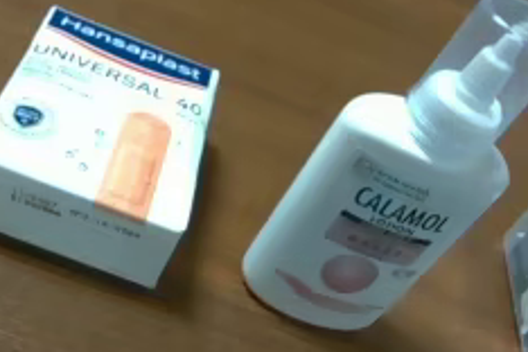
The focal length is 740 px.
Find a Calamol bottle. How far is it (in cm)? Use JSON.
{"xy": [400, 183], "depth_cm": 23.9}
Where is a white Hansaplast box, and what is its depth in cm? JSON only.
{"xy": [89, 143], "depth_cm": 26.7}
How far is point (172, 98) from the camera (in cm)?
30.0
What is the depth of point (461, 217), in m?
0.248
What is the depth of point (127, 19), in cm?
40.3
